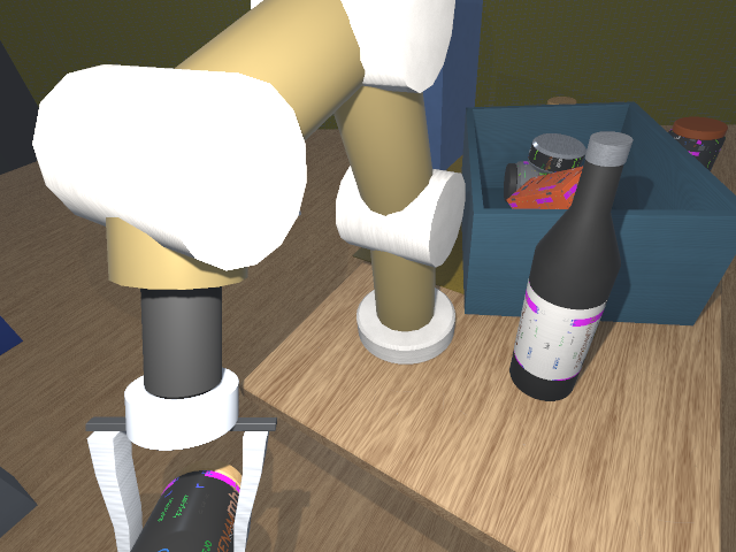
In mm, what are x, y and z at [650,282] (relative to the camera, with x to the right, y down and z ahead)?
(357, 8, 519)

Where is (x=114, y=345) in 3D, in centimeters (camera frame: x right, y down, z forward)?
(-114.8, 31.5, 185.7)

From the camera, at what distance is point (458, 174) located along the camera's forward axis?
0.434 m

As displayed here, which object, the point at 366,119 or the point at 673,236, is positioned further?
the point at 673,236

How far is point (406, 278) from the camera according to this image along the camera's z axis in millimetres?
484

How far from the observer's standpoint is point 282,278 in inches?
84.03

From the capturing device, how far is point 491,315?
599mm

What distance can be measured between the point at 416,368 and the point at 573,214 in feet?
0.898

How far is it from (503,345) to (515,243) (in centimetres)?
14.1

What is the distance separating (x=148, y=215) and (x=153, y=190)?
16 mm

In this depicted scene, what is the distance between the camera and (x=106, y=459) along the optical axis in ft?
0.881

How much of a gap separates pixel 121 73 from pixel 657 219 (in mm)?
523

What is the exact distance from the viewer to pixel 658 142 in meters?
0.635

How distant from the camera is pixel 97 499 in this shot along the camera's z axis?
52.03 inches

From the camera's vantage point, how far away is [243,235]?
0.235 m

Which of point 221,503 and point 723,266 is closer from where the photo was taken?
point 221,503

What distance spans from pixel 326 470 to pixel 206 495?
112.7cm

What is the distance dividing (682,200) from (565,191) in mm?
152

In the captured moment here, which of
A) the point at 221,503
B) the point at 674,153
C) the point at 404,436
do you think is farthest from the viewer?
the point at 674,153

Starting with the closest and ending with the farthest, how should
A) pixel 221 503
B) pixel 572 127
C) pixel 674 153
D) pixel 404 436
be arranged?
pixel 221 503 < pixel 404 436 < pixel 674 153 < pixel 572 127

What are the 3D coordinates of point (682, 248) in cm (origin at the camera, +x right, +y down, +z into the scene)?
(37.0, -3.2, 48.3)

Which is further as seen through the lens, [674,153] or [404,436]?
[674,153]

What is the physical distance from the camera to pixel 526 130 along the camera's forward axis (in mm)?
797
